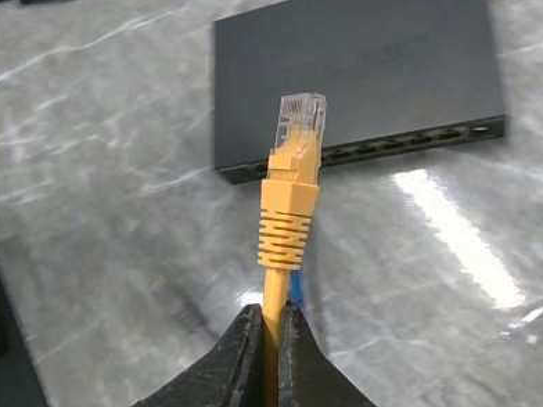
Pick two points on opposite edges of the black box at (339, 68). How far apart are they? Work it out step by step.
Real span ≈ 15.4 cm
Endpoints: (215, 90), (494, 42)
Apparent span = √((494 − 215)² + (90 − 42)²) = 283 px
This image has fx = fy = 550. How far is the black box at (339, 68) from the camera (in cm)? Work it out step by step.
Distance from the camera = focal length × real span ÷ apparent span = 550 × 15.4 ÷ 283 = 29.9 cm
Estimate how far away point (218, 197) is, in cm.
33.2
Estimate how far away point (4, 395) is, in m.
0.349
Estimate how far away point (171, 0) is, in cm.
38.5
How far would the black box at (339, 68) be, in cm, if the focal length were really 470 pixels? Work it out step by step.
Distance from the camera = focal length × real span ÷ apparent span = 470 × 15.4 ÷ 283 = 25.6 cm
